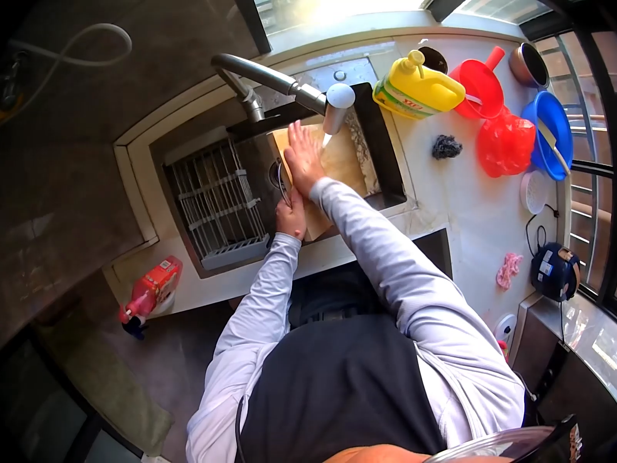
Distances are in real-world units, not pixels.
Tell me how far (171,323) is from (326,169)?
96.7 cm

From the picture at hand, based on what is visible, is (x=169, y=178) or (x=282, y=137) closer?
(x=282, y=137)

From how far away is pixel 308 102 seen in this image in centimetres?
25.4

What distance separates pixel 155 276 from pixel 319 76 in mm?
689

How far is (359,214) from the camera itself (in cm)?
41.4

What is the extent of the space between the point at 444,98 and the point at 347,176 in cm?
34.2

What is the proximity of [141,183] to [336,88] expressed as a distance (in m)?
0.685

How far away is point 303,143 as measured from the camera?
1.588 feet

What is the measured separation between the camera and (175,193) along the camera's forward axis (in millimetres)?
614

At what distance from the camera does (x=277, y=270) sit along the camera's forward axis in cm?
46.0

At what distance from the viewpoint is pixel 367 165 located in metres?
0.792

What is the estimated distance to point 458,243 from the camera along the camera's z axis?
0.647m

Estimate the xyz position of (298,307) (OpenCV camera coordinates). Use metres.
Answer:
(-0.023, 0.163, 0.493)

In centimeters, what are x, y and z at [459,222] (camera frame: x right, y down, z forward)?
(46.2, -3.0, 62.6)

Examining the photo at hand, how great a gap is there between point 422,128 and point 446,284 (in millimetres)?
462

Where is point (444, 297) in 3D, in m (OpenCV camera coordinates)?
(0.193, 0.093, 0.290)

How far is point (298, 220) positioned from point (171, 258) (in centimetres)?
46.3

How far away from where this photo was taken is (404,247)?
0.367m

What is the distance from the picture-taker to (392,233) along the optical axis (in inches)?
15.22
